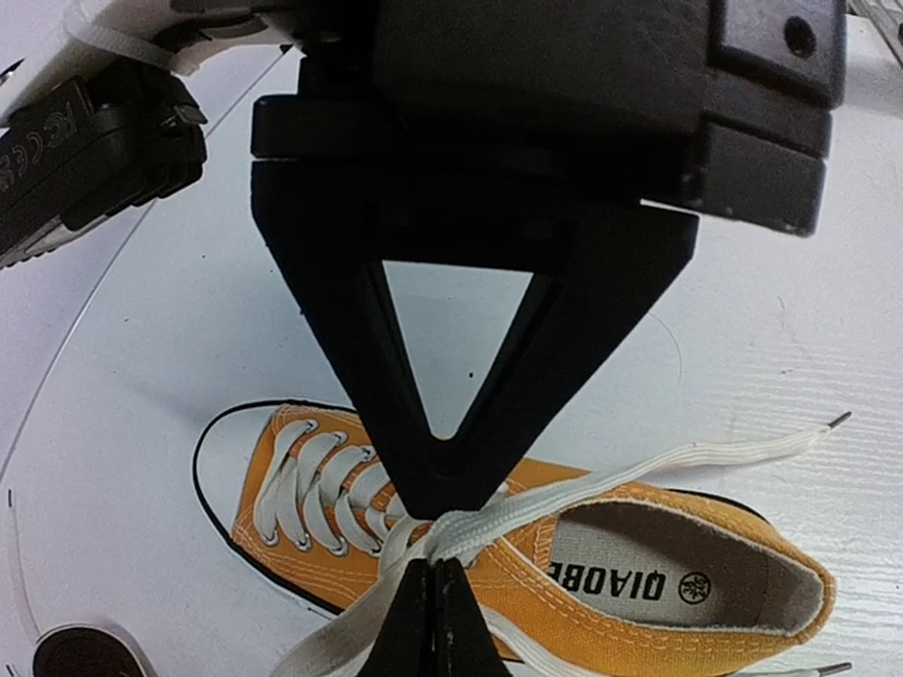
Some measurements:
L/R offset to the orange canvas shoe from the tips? right by 6.6 centimetres
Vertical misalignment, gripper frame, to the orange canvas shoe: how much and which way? down by 4.9 centimetres
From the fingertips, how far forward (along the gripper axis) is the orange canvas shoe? 2.7 centimetres
